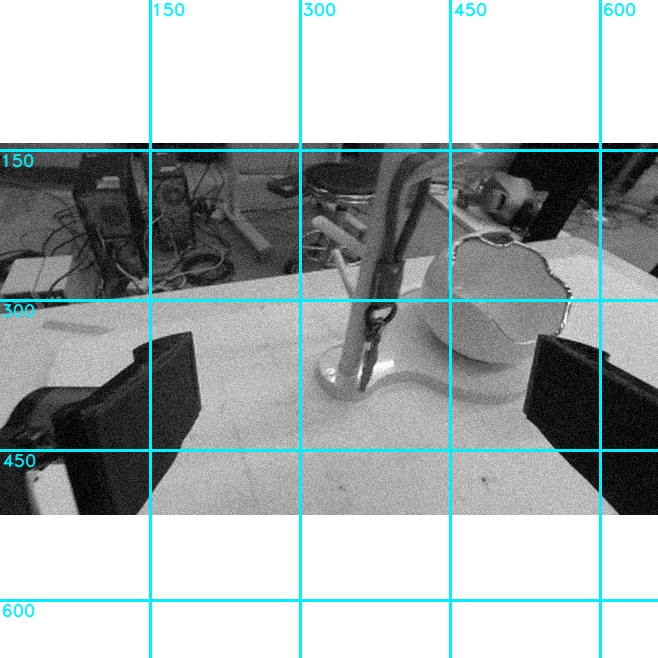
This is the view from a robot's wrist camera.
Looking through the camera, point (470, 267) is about 35.9 centimeters away.
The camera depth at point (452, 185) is 267.2 centimeters.
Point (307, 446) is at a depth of 27.2 centimeters.
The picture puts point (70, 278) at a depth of 113.9 centimeters.
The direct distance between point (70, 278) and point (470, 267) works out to 128.5 centimeters.
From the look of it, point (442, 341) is 36.2 centimeters from the camera.
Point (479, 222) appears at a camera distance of 225.3 centimeters.
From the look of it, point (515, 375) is 34.2 centimeters from the camera.
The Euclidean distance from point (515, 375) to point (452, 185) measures 272.4 centimeters.
